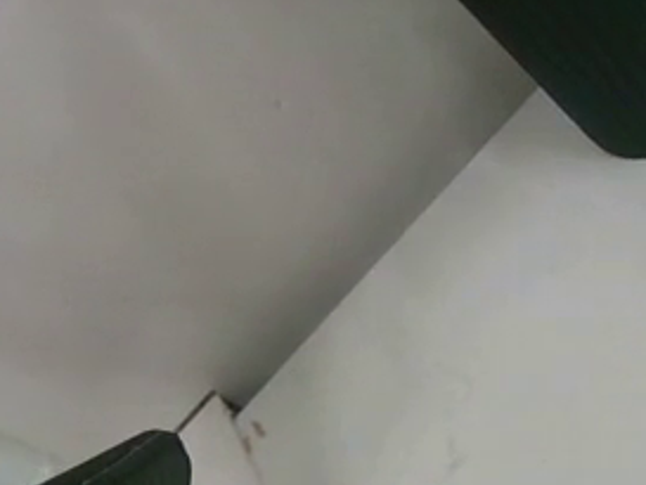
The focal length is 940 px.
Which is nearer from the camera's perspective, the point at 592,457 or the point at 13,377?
the point at 592,457

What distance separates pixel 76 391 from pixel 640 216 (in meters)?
0.583

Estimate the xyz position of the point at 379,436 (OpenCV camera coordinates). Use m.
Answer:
(0.050, 0.171, 0.818)

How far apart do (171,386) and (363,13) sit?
1.421 ft

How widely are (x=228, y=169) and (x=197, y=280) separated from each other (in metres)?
0.121

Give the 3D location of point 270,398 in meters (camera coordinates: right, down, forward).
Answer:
(-0.052, 0.159, 0.963)

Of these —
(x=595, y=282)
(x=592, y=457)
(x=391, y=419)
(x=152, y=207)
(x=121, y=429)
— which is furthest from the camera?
(x=121, y=429)

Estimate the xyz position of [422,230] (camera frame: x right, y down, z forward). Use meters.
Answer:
(0.101, -0.012, 0.947)

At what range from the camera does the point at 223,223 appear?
3.176ft

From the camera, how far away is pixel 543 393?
2.327ft

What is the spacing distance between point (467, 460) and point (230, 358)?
0.375m

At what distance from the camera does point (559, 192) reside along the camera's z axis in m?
0.833

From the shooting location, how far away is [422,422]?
2.586ft

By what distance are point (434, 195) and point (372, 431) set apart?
31.8 cm

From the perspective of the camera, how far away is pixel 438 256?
90.5 cm

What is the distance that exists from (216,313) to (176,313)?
42 millimetres

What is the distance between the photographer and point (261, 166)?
958mm

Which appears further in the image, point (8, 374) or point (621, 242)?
point (8, 374)

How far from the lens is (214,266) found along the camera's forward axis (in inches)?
38.70

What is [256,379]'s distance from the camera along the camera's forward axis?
1.057 metres

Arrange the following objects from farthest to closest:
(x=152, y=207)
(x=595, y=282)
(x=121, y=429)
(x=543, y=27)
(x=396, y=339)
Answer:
(x=121, y=429) → (x=152, y=207) → (x=396, y=339) → (x=595, y=282) → (x=543, y=27)

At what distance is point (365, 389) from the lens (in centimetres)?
86.8

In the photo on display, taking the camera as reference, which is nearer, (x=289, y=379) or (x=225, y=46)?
(x=225, y=46)
